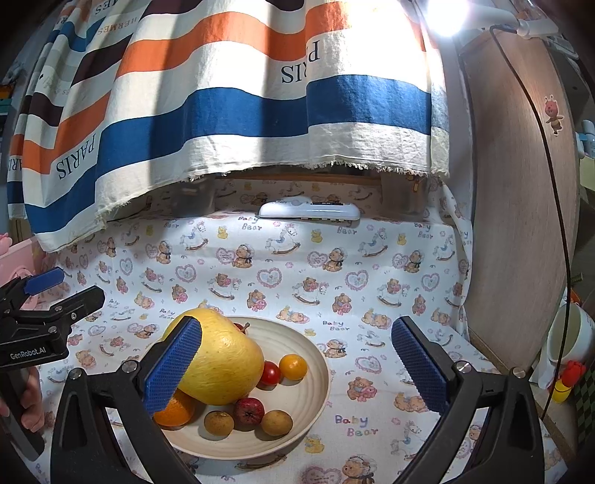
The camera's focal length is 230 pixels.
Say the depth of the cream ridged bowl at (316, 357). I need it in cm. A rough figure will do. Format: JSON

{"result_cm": 22}

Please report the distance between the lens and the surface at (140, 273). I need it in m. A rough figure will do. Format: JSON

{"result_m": 0.32}

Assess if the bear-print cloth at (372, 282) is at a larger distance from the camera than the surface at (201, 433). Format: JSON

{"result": true}

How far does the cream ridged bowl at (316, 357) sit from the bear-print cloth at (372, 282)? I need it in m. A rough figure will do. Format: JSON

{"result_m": 0.16}

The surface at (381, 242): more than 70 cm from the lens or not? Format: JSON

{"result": false}

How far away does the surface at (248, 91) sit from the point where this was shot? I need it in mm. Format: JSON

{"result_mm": 247}

